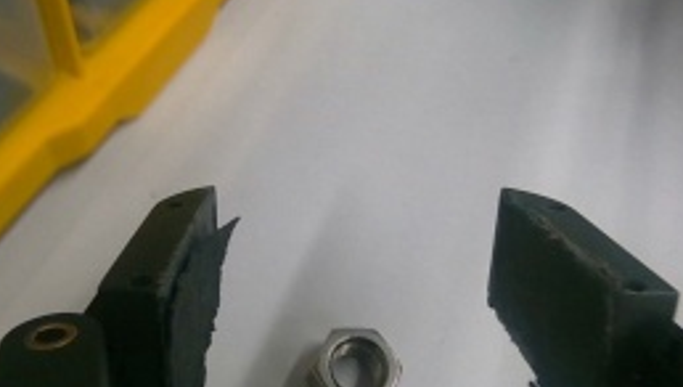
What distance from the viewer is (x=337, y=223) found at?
0.593ft

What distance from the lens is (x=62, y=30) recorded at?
0.148 meters

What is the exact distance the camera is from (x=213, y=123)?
0.193 metres

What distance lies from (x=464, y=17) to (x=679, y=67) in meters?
0.096

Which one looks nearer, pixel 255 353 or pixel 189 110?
pixel 255 353

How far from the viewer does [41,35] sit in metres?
0.145

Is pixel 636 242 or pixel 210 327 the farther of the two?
pixel 636 242

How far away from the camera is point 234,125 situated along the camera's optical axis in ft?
0.635

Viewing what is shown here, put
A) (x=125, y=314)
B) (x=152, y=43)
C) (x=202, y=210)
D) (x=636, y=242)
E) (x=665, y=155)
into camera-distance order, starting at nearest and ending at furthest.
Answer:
(x=125, y=314) < (x=202, y=210) < (x=152, y=43) < (x=636, y=242) < (x=665, y=155)

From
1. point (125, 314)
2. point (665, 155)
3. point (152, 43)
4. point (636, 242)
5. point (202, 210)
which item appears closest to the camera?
point (125, 314)

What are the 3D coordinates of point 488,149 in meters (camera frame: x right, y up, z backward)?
(0.052, 0.016, -0.210)

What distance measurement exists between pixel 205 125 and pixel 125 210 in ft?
0.133

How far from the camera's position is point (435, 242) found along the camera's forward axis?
18.4 cm

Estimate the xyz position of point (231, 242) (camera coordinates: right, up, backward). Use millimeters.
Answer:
(-33, -15, -170)

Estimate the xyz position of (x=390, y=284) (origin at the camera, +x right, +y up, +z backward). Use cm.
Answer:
(1.4, -2.7, -17.3)

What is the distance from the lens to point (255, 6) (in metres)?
0.229

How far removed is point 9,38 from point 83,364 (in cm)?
10.8

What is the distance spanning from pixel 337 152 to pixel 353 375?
0.253ft

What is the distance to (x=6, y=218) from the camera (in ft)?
0.482

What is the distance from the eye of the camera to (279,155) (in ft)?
0.626

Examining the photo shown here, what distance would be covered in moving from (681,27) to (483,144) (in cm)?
13.8

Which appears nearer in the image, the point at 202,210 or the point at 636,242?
the point at 202,210

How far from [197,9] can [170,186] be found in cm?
6.4
